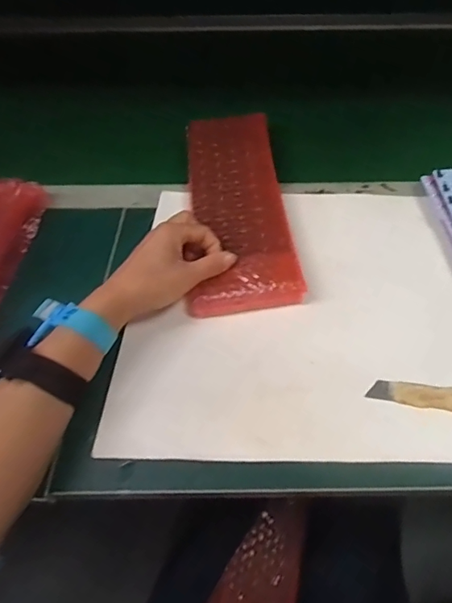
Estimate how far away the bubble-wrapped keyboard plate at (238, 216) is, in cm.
54.1
